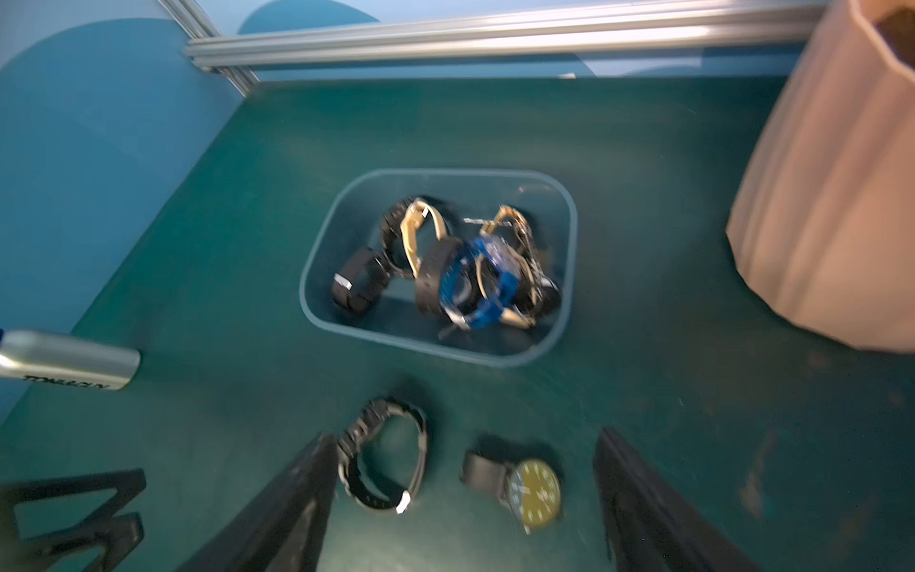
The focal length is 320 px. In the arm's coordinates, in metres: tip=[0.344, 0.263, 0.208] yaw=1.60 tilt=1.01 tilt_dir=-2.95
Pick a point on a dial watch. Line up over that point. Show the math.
Dial watch: pixel (535, 490)
Going straight down, the gripper lands at: (513, 466)
Gap right in the picture ~ 0.014 m
Gap up in the picture ~ -0.013 m
Picture right, in the arm's axes = (cos(yaw), sin(yaw)) = (cos(1.60), sin(1.60)) = (-0.029, 1.000)
Picture up, in the arm's axes = (-sin(yaw), cos(yaw)) = (-1.000, -0.029)
Move = gap right * picture right + gap up * picture up = 0.014 * (-0.029, 1.000) + (-0.013) * (-1.000, -0.029) = (0.013, 0.014) m
Goal = tip + move = (0.344, 0.263) + (0.013, 0.014) = (0.357, 0.277) m
Length of the move = sqrt(0.013**2 + 0.014**2) = 0.019 m
Lined up before the move (within 0.02 m)? 0.019 < 0.02, so yes
